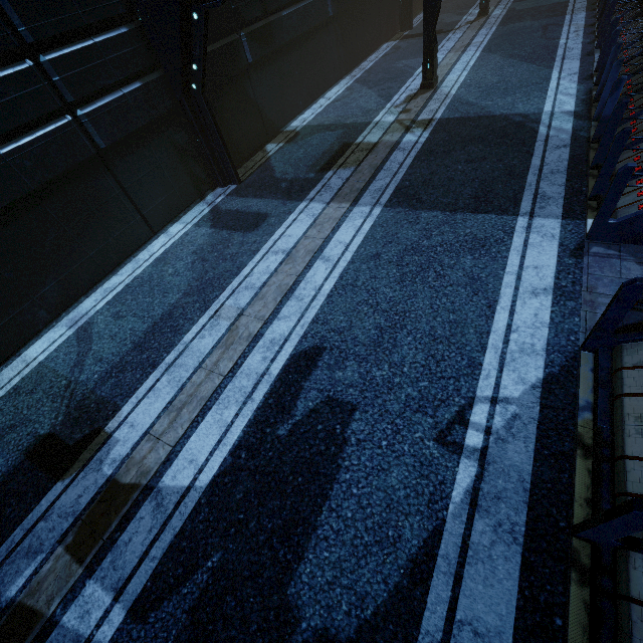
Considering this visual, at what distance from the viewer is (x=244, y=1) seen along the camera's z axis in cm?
963

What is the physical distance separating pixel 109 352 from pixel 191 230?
4.03 m

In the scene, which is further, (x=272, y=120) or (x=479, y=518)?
(x=272, y=120)

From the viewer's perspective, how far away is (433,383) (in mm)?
4477

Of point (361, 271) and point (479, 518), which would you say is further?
point (361, 271)

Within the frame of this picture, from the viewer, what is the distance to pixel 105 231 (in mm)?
7922

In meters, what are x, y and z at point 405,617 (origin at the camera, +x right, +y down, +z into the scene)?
(0.79, 2.79, 3.03)

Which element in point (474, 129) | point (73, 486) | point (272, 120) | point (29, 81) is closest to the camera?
point (73, 486)

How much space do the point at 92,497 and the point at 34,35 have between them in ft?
26.7

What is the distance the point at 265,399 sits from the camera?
488 cm

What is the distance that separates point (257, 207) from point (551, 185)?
6.94 m

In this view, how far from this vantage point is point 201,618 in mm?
3346

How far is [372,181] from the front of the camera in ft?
28.0

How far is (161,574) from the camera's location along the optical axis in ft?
12.1

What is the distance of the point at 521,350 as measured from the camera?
4516mm

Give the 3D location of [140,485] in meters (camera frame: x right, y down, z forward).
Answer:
(-2.48, 2.25, 4.39)

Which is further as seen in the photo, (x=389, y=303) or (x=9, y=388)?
(x=9, y=388)

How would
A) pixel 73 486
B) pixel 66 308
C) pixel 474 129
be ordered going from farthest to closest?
pixel 474 129, pixel 66 308, pixel 73 486

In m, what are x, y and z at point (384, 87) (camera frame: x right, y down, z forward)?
(2.59, -9.63, 13.26)

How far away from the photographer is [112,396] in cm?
557

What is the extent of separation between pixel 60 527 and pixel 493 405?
593 cm

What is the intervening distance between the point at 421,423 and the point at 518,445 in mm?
1098

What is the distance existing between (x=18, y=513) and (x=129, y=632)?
257 centimetres
